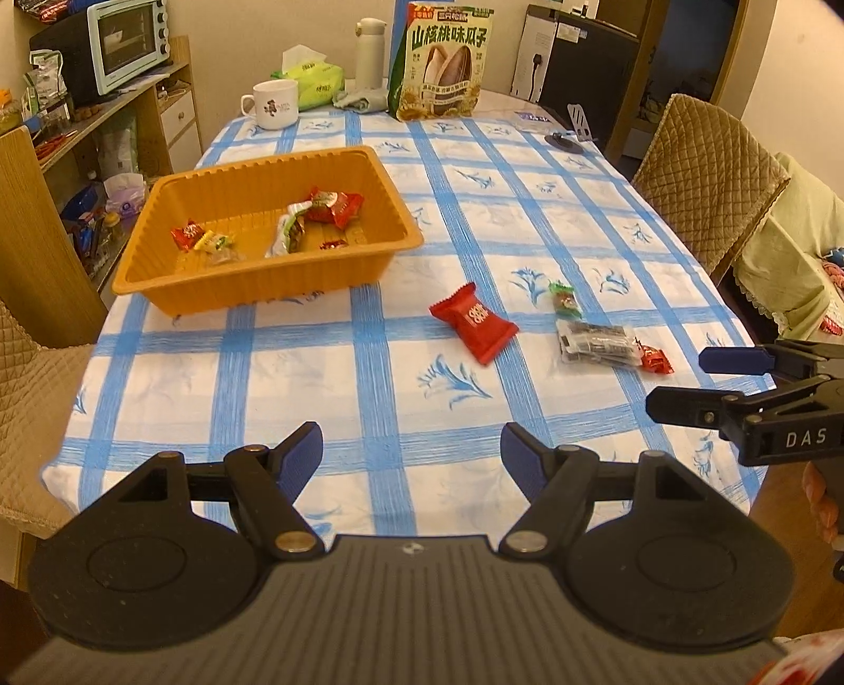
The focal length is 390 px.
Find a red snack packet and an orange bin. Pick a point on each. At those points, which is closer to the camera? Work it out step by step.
Red snack packet: pixel (481, 329), depth ≈ 33.4 cm
Orange bin: pixel (238, 201), depth ≈ 43.0 cm
Compare the depths: 33.4 < 43.0
Closer to the camera: red snack packet
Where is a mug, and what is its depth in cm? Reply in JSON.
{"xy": [274, 98], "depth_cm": 57.6}
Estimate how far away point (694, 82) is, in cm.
275.5
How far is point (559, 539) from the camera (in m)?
0.06
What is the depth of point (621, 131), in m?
2.31
